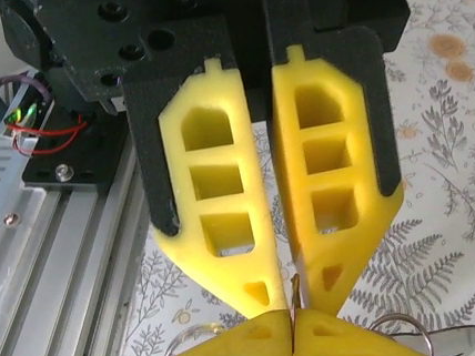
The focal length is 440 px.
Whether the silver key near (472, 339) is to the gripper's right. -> yes
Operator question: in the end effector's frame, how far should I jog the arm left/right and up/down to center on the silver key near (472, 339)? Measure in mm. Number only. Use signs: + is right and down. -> [116, 140]
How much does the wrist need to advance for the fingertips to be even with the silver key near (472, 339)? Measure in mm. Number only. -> 127
